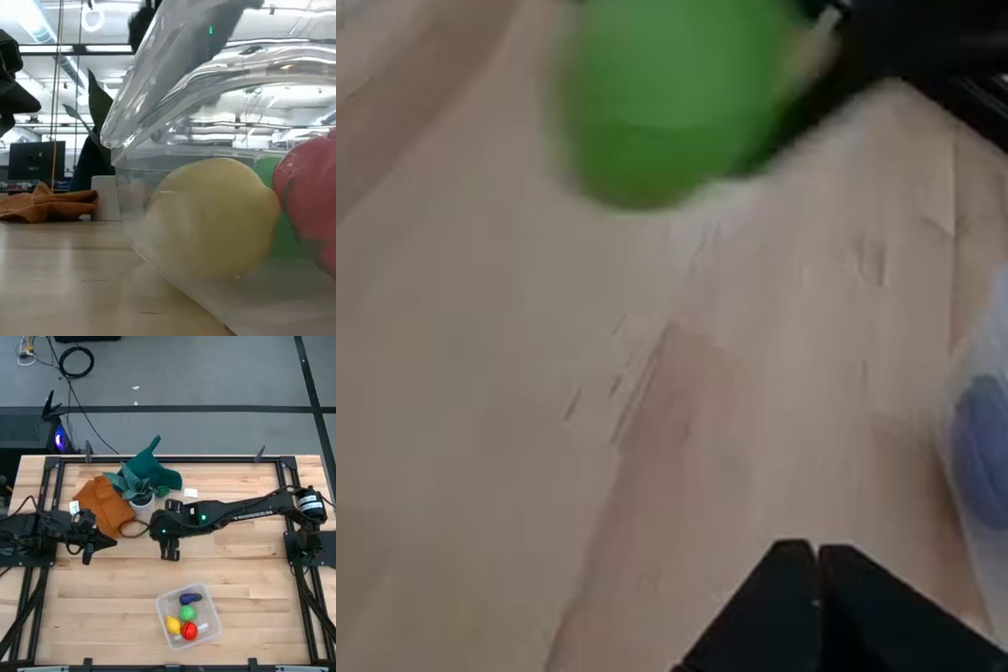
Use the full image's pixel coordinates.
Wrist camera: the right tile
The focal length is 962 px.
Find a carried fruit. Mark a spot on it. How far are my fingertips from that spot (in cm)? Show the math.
Where the fingertips would meet: pixel (819, 596), depth ≈ 11.0 cm
Carried fruit: pixel (669, 72), depth ≈ 18.1 cm
Forward = object depth - fingertip depth = 18.1 - 11.0 = 7.1 cm
Right of the fingertips ≈ -2.2 cm
Down from the fingertips ≈ -8.6 cm
Distance = √(forward² + right² + down²) = √(7.1² + (-2.2)² + (-8.6)²) = 11.4 cm
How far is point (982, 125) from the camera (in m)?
0.684
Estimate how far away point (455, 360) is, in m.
0.293
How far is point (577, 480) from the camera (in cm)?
29.0
